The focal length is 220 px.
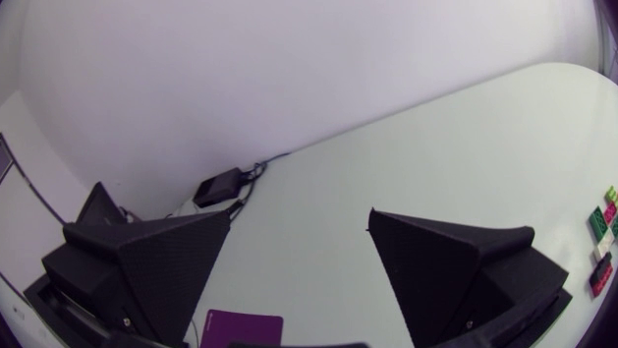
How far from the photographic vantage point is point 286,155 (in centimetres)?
82.1

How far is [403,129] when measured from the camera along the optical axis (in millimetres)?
596

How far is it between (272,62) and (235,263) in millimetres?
583

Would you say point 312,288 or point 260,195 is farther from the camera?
point 260,195

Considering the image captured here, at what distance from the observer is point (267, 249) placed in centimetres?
55.1

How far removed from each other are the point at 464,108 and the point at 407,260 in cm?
63.7

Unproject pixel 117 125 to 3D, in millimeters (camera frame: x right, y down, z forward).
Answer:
(-921, -216, 762)

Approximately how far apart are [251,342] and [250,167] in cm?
65.7

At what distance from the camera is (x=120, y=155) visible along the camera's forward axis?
2.941 feet

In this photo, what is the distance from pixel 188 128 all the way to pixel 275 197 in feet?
1.45

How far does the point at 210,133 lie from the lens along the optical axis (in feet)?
2.53

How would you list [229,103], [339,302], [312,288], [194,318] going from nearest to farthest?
1. [339,302]
2. [312,288]
3. [194,318]
4. [229,103]

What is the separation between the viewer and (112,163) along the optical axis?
0.95m

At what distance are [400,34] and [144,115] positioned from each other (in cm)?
97.6

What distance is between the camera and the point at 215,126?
75.0 cm

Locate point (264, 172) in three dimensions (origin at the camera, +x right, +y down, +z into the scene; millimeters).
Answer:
(-163, -5, 817)

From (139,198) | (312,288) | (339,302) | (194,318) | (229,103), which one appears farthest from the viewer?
(139,198)

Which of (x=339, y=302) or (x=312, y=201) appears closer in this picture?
(x=339, y=302)

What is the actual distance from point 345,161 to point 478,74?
21.71 inches

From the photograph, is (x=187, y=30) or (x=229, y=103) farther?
(x=229, y=103)

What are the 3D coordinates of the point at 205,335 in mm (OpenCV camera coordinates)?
(-255, 425, 419)

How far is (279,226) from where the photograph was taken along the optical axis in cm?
58.9

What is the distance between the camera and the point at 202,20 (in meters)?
0.48
